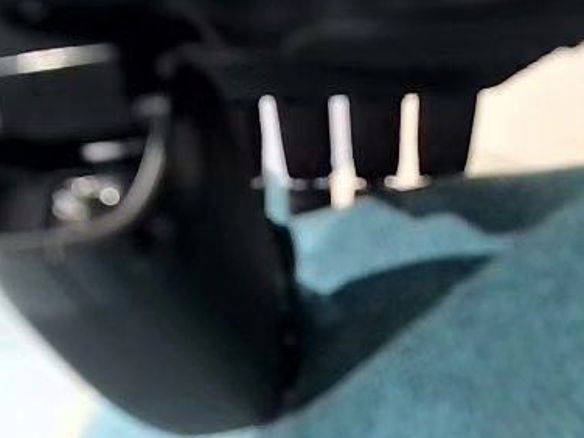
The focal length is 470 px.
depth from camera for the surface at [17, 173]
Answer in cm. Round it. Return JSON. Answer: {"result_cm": 7}
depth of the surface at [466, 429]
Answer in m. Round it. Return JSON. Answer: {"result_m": 0.07}
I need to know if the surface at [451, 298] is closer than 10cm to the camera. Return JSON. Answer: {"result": true}
